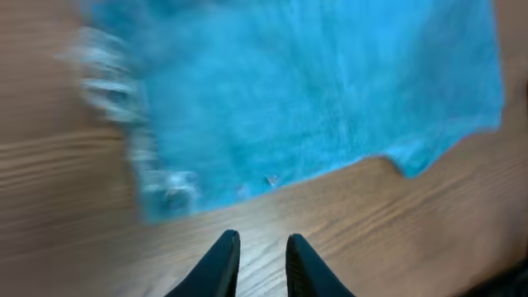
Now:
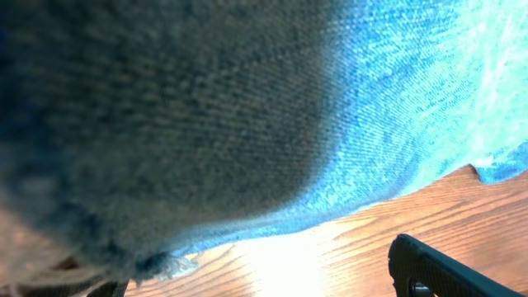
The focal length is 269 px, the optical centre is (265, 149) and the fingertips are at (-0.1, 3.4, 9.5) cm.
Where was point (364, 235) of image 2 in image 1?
[322, 239]
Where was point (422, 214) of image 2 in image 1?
[365, 215]
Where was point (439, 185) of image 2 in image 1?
[371, 186]
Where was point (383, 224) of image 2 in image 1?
[335, 227]
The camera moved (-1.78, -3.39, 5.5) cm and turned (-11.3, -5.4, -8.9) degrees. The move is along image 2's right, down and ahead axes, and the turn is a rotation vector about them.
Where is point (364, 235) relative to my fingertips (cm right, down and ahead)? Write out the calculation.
In image 1: (322, 239)
Lens distortion: small
Corrected for the turn = (322, 239) rotated by (11.3, 5.4, 8.9) degrees = (335, 194)
Parallax in y = 194 - 235 = -41 px
Pixels from centre = 194 - 149 = 45 px
Depth = (focal length * move down - pixels from centre * move ahead) / parallax = (269 * (-3.39) - 45 * 5.5) / (-41) = (-911.91 - 247.5) / (-41) = -1159.41 / (-41) = 28.3 cm
Right of the camera = (x - centre x) * depth / focal length = (364 - 265) * 28.3 / 269 = 10.4 cm
Down from the camera = (y - centre y) * depth / focal length = (235 - 149) * 28.3 / 269 = 9.0 cm
Offset = (right, down, depth) - fingertips = (10.4, 9.0, 28.3) - (-0.1, 3.4, 9.5) = (10.5, 5.6, 18.8) cm
Between the fingers? no
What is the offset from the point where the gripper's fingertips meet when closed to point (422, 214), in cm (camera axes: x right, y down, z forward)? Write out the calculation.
In image 1: (365, 215)
Lens distortion: small
Corrected for the turn = (365, 215) rotated by (11.3, 5.4, 8.9) degrees = (383, 179)
Parallax in x = 383 - 422 = -39 px
Pixels from centre = 383 - 265 = 118 px
Depth = (focal length * move right - pixels from centre * move ahead) / parallax = (269 * (-1.78) - 118 * 5.5) / (-39) = (-478.82 - 649) / (-39) = -1127.82 / (-39) = 28.9 cm
Right of the camera ≈ 17.1 cm
Down from the camera ≈ 7.1 cm
Offset = (right, down, depth) - fingertips = (17.1, 7.1, 28.9) - (-0.1, 3.4, 9.5) = (17.2, 3.7, 19.4) cm
Between the fingers? no
